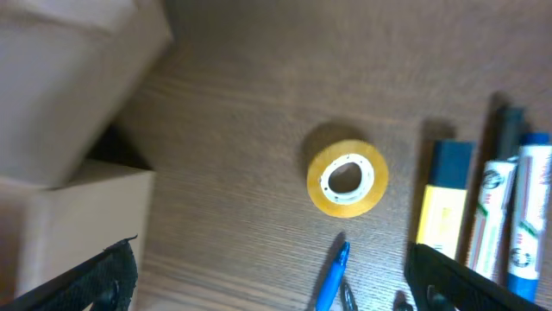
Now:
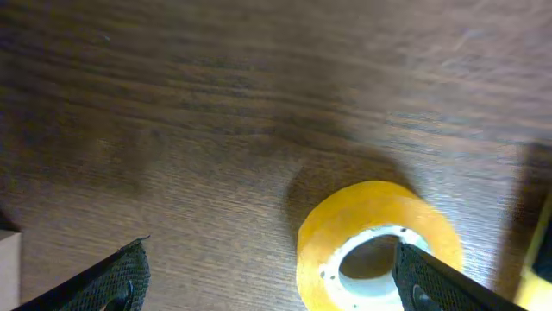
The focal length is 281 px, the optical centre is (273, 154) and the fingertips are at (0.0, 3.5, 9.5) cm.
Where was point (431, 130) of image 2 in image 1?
[374, 114]
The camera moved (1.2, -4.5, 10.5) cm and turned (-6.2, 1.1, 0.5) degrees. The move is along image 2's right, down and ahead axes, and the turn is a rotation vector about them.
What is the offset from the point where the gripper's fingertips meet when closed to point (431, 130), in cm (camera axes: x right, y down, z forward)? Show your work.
Match in image 1: (374, 114)
Lens distortion: small
With the camera's turn undone = (374, 114) rotated by (6.2, -1.1, -0.5) degrees = (370, 82)
Parallax in x = 370 - 431 = -61 px
Pixels from centre = 370 - 273 = 97 px
Depth = (focal length * move right - pixels from centre * move ahead) / parallax = (281 * 1.2 - 97 * 10.5) / (-61) = (337.2 - 1018.5) / (-61) = -681.3 / (-61) = 11.2 cm
Right of the camera = (x - centre x) * depth / focal length = (431 - 273) * 11.2 / 281 = 6.3 cm
Down from the camera = (y - centre y) * depth / focal length = (130 - 154) * 11.2 / 281 = -1.0 cm
Offset = (right, down, depth) - fingertips = (6.3, -1.0, 11.2) - (0.0, 3.5, 9.5) = (6.3, -4.5, 1.7) cm
If I closed now, would that point be between the fingertips? no
